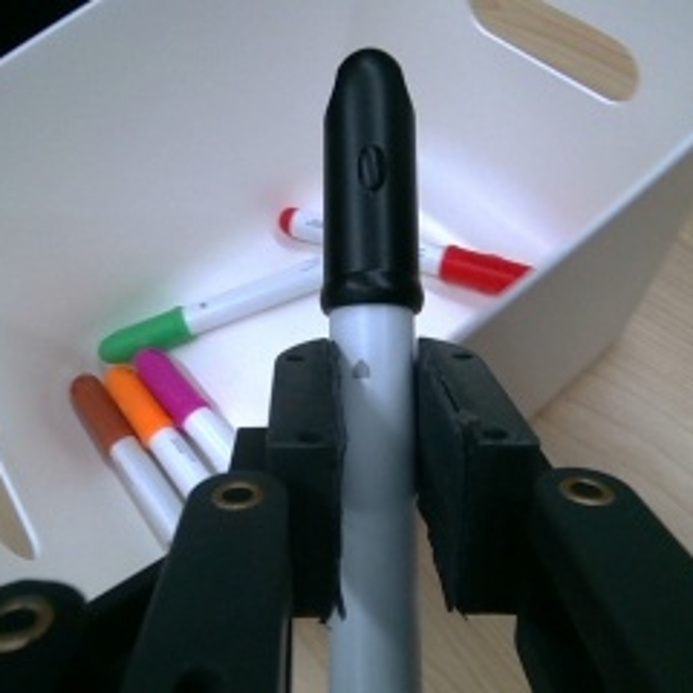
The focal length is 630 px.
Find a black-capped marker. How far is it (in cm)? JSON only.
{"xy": [371, 261], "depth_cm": 10.1}
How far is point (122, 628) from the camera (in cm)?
6.6
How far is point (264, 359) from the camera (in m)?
0.298
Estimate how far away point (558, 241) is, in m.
0.286
